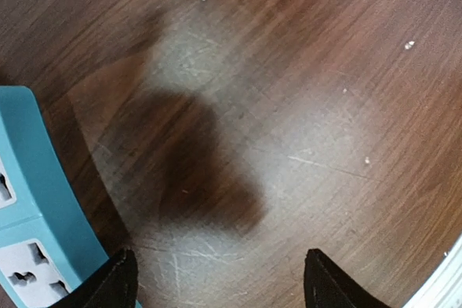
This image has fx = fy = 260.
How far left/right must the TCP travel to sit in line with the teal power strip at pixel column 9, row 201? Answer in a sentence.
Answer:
The TCP must translate sideways to align with the teal power strip at pixel column 9, row 201, by 8.3 cm to the left.
